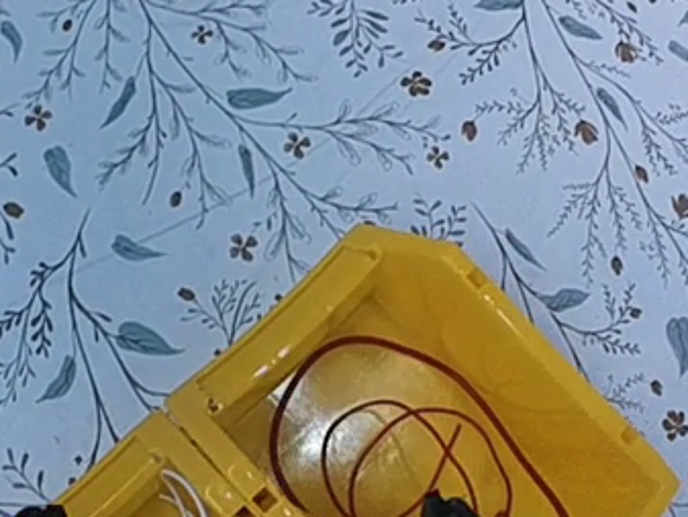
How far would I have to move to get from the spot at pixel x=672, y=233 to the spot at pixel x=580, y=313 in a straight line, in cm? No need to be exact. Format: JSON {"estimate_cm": 8}
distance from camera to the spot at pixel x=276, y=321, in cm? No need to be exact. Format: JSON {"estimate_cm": 29}
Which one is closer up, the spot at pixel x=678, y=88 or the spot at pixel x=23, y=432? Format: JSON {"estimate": "spot at pixel x=23, y=432"}
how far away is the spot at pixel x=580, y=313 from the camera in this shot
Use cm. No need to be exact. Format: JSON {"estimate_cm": 35}
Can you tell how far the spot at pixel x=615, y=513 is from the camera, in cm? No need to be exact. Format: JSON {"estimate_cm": 26}
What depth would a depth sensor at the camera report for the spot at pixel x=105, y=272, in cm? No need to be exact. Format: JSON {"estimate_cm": 32}
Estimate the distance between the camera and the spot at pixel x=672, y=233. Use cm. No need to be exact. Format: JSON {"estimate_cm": 38}
